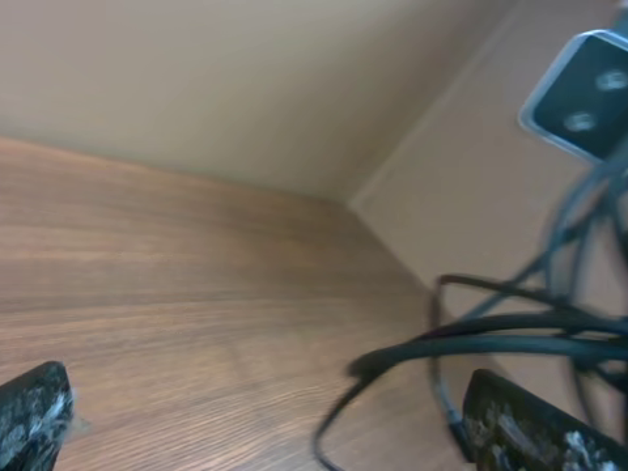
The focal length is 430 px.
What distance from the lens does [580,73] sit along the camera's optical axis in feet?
0.619

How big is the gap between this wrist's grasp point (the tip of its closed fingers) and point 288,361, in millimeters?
348

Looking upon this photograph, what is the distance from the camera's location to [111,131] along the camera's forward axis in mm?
496

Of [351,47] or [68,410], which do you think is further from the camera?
[351,47]

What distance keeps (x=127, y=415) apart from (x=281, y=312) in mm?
233

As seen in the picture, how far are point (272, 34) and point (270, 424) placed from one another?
1.510ft

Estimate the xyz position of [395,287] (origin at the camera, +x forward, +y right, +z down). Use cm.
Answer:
(78.0, 14.4, 9.3)

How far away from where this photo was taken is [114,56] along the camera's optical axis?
43.6cm

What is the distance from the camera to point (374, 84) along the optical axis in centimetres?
74.3

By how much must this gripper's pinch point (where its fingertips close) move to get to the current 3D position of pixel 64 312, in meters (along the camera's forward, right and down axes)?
(0.209, -0.179, 0.024)

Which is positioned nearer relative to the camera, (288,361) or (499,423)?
(499,423)

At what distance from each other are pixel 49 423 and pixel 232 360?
309 mm

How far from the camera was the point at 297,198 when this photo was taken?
825mm

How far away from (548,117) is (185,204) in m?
0.440

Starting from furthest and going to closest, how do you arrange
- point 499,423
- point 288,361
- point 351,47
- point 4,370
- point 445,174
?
point 445,174 > point 351,47 > point 288,361 > point 4,370 > point 499,423

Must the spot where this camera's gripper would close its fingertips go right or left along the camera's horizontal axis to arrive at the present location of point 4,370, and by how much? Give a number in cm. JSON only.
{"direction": "left", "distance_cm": 18.3}

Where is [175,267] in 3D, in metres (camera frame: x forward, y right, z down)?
(0.430, -0.144, 0.033)

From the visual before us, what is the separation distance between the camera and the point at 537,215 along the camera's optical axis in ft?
2.518

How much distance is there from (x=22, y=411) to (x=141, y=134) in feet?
1.675

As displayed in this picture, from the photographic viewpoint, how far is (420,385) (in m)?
0.561

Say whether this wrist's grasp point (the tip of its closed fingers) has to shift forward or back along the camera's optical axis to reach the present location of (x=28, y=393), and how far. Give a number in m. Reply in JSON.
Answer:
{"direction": "back", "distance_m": 0.021}

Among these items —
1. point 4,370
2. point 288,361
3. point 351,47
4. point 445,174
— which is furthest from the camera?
point 445,174

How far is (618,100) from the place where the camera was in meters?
0.187

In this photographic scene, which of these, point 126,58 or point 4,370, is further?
point 126,58

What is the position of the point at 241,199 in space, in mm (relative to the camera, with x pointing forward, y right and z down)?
(660, -115, -56)

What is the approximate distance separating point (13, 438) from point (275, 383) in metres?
0.337

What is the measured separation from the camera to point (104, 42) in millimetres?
419
